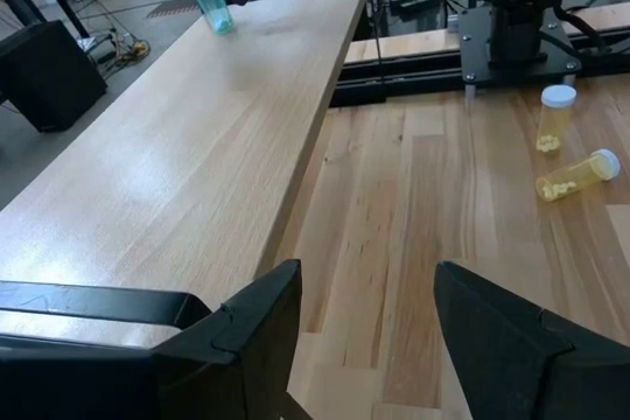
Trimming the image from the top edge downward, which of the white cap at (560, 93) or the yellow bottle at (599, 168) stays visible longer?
the yellow bottle
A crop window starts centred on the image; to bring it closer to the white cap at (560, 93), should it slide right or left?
right
